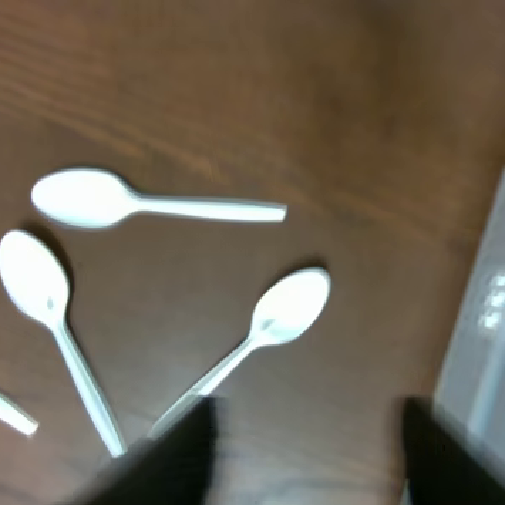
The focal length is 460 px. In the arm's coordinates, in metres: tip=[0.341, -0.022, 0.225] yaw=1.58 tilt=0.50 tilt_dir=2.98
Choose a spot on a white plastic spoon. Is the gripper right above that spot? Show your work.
White plastic spoon: pixel (83, 197)
Spot straight below the gripper: (271, 315)
Offset right in the image ≈ -0.129 m
Offset up in the image ≈ 0.080 m
Image right, in the arm's axes = (cos(yaw), sin(yaw)) = (cos(1.58), sin(1.58)) = (-0.009, 1.000)
Image up, in the arm's axes = (-sin(yaw), cos(yaw)) = (-1.000, -0.009)
Move = offset right × image right + offset up × image up = -0.129 × (-0.009, 1.000) + 0.080 × (-1.000, -0.009) = (-0.079, -0.130) m
New position = tip + move = (0.341, -0.022) + (-0.079, -0.130) = (0.262, -0.152) m
Length of the move = √((-0.079)² + (-0.130)²) = 0.152 m
Lined up (within 0.02 m)? 0.152 ≥ 0.02, so no
